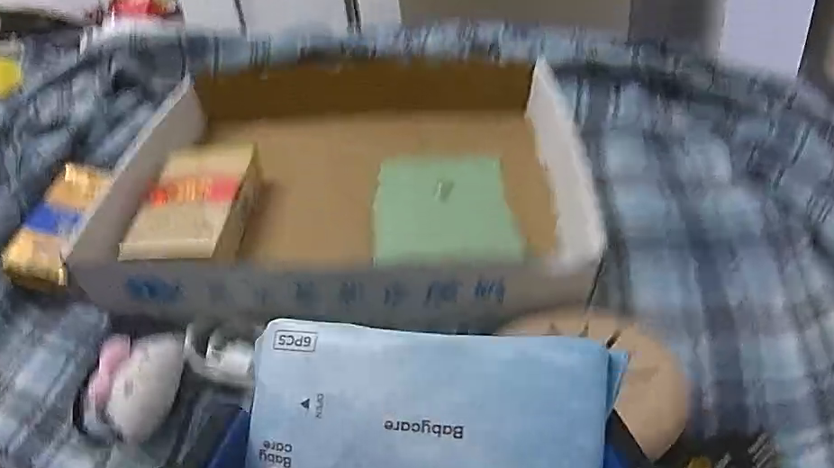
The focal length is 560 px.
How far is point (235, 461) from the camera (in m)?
0.105
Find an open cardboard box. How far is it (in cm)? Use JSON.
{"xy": [340, 289], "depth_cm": 22.4}
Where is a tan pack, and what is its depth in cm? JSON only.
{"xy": [192, 203], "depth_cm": 27.4}
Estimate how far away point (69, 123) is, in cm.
37.3
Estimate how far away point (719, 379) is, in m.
0.206
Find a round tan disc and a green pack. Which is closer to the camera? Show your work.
Round tan disc: at (656, 388), depth ~ 17.1 cm
Green pack: at (446, 210), depth ~ 28.4 cm
Comparison: 17.1 < 28.4
Closer to the camera: round tan disc
